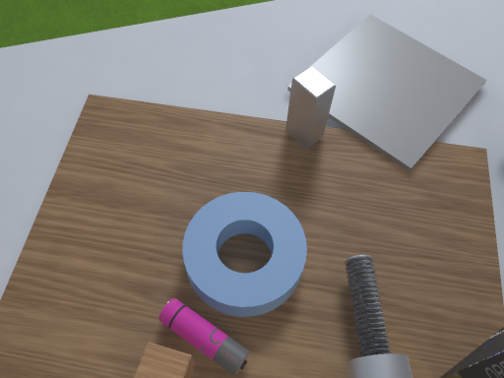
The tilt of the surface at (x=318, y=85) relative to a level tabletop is 0 deg.
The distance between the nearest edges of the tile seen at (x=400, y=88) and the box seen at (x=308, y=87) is 0.014 metres.
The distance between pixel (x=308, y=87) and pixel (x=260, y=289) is 0.120 metres.
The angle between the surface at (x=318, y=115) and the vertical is 0 deg.
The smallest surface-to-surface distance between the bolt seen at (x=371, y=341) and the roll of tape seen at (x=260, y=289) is 0.022 metres.
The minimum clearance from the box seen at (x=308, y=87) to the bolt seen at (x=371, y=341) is 0.086 metres.
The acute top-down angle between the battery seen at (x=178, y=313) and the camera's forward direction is 58 deg.
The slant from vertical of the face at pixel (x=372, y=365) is 65 deg.
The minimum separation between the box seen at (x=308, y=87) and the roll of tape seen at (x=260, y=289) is 0.053 metres.
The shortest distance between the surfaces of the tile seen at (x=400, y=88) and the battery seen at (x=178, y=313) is 0.156 metres.
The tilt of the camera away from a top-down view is 30 deg.
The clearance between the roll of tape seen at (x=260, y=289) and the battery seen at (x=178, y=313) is 0.009 metres.
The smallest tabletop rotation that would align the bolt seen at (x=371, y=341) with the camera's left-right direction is 87 deg.
